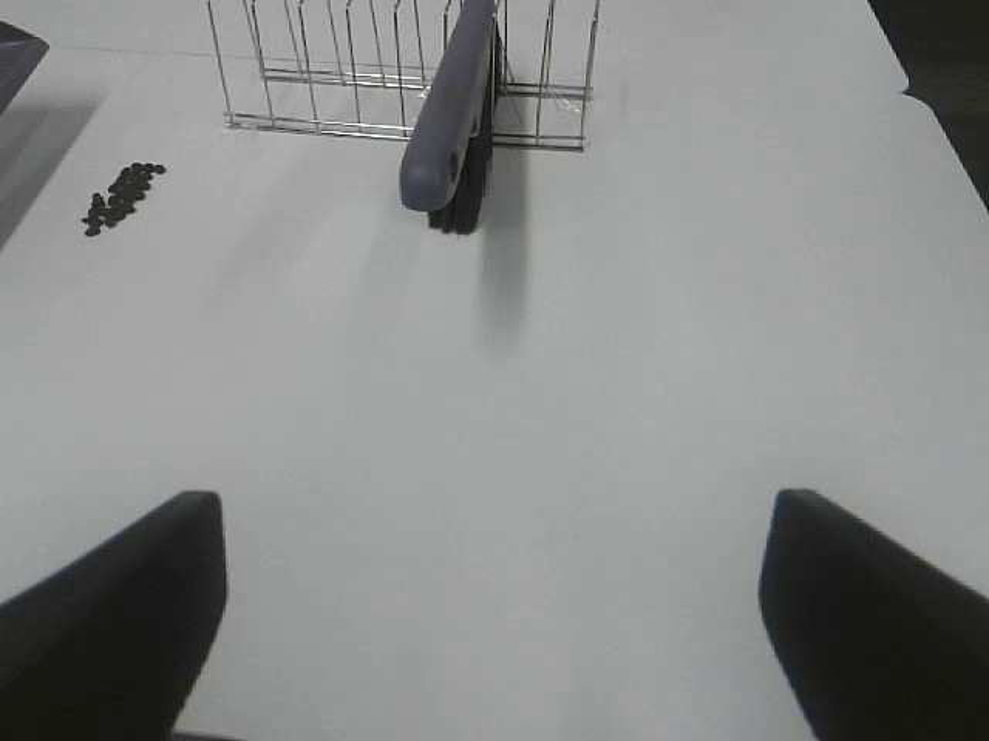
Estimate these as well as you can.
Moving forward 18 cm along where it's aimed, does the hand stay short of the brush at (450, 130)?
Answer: Yes.
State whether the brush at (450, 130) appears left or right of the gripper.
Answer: Left, that's it.
